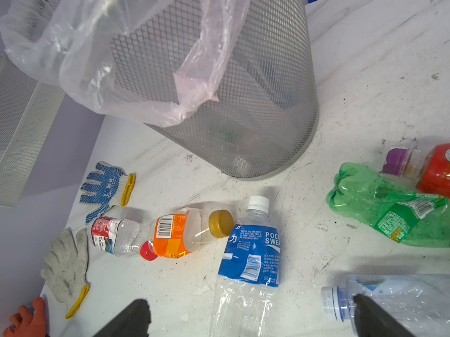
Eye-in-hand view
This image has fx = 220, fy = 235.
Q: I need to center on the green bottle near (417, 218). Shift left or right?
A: right
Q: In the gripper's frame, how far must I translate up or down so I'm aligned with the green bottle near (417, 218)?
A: down by 4.0 cm
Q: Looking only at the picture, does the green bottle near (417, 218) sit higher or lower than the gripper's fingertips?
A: higher
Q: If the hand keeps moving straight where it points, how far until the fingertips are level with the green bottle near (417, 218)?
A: 11.8 cm
